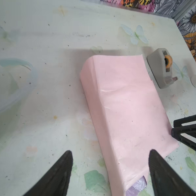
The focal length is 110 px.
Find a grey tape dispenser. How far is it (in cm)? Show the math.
Pixel: (160, 68)
Edge pixels: (155, 50), (171, 84)
Size in the image = sqrt((171 - 155)^2 + (84 - 50)^2) = 38 px
Actual size: about 11.5 cm
Depth = focal length * actual size / size in the image = 110 * 11.5 / 38 = 33.3 cm
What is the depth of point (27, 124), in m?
0.19
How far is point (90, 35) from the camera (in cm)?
31.6
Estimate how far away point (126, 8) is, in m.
0.46
